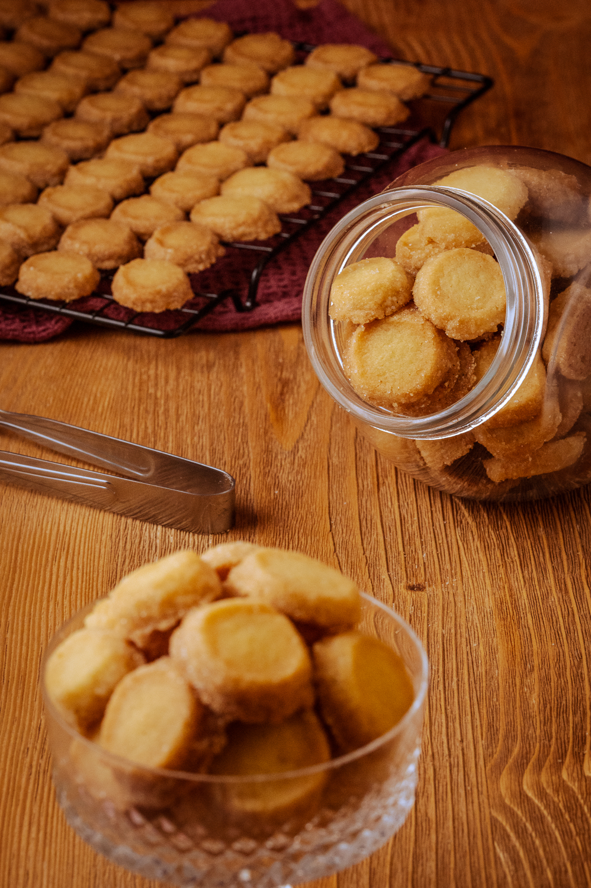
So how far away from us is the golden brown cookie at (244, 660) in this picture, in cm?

35.0cm

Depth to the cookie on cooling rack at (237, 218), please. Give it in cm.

71.4cm

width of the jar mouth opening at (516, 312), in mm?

94mm

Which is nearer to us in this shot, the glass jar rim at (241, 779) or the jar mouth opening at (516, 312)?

The glass jar rim

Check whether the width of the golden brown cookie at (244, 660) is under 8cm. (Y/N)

Y

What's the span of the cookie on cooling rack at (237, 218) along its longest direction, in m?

0.049m

